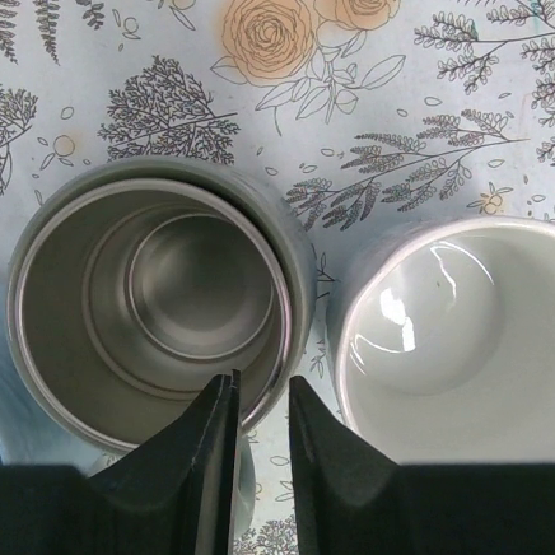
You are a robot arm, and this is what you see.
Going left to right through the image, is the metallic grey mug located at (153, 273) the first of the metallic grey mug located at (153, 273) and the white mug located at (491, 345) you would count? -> yes
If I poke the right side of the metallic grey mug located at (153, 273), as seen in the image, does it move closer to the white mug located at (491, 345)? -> no
